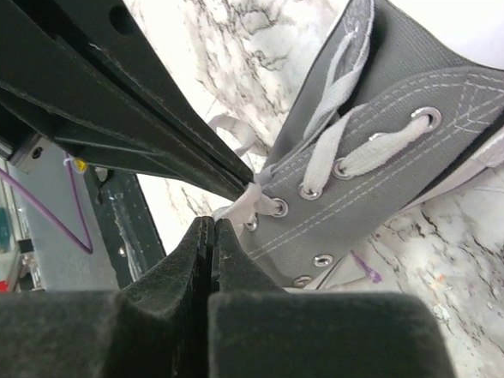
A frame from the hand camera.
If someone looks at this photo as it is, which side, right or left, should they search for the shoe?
Right
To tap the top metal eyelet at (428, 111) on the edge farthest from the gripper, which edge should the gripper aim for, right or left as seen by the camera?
Right
